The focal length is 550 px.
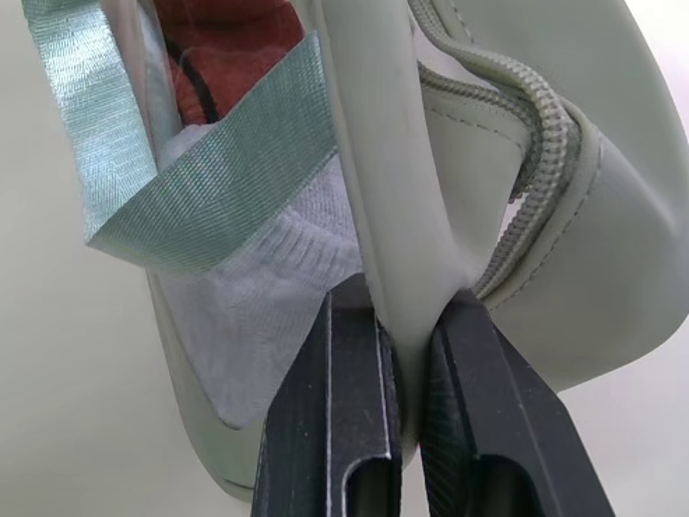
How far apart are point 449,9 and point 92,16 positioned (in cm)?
10.9

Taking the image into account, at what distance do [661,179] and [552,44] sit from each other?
32 mm

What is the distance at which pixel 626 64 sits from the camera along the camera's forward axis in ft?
0.343

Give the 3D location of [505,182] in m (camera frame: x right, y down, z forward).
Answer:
(0.025, -0.012, 0.085)

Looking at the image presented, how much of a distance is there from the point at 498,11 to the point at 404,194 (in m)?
0.054

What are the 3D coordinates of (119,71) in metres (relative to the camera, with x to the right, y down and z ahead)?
(-0.062, -0.052, 0.152)

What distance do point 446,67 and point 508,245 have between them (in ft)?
0.102

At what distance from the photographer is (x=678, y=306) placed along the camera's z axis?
0.107 metres

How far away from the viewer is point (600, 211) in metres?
0.089

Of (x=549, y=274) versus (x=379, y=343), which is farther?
(x=549, y=274)

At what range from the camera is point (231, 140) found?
0.104 metres

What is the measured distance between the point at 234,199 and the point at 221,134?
1.3 cm

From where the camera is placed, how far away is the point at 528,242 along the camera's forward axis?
0.295ft

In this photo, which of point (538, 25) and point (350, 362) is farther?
point (538, 25)

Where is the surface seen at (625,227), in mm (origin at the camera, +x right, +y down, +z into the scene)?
(47, -5, 92)

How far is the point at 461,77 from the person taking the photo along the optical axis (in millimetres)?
91

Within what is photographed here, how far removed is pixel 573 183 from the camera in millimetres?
86

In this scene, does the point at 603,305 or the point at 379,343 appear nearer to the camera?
the point at 379,343

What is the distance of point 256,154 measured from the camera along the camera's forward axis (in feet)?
0.341

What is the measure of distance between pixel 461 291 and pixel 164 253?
0.229 feet

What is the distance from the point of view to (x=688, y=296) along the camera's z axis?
0.107 meters
